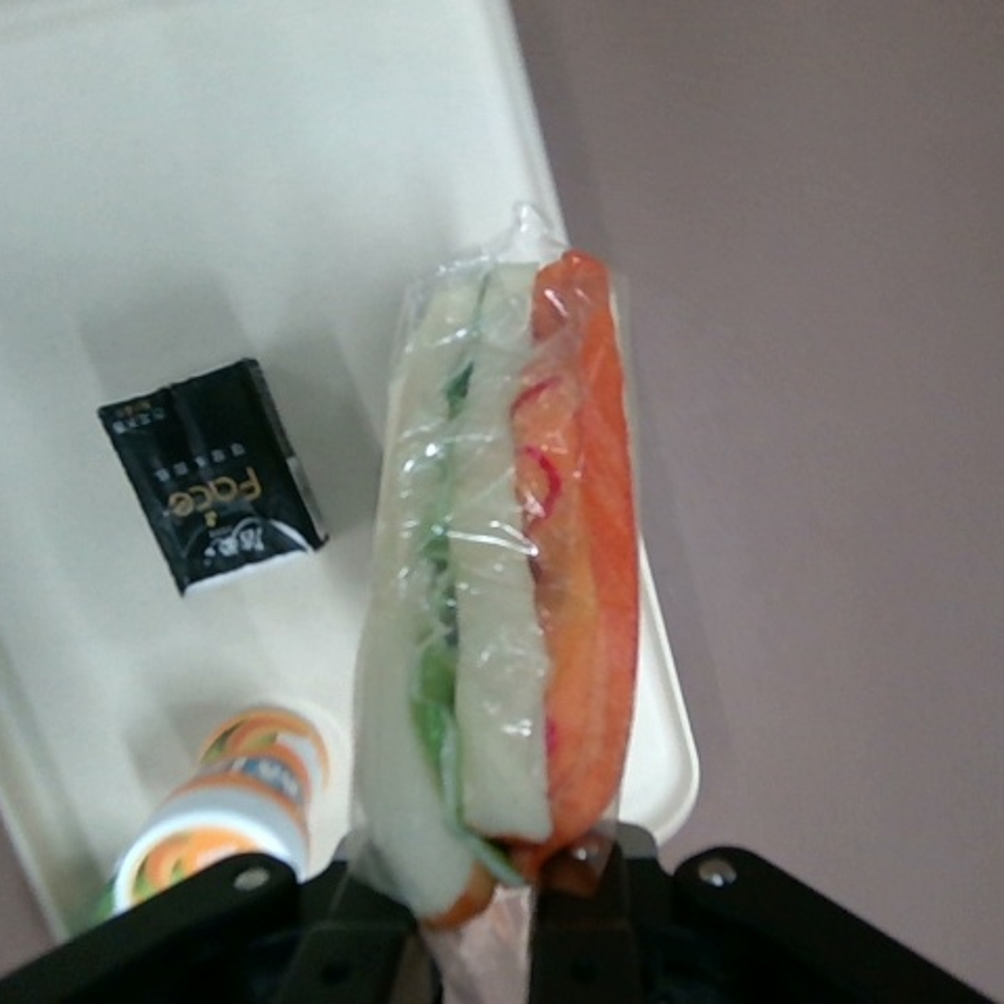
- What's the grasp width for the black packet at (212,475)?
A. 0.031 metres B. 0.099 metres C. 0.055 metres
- C. 0.055 metres
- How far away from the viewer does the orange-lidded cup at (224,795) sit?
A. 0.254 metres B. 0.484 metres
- A. 0.254 metres
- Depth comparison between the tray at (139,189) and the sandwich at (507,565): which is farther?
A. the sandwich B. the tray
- B. the tray
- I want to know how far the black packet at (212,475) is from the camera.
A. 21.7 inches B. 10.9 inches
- B. 10.9 inches
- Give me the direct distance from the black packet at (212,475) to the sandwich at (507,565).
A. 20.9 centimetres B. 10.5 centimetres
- A. 20.9 centimetres
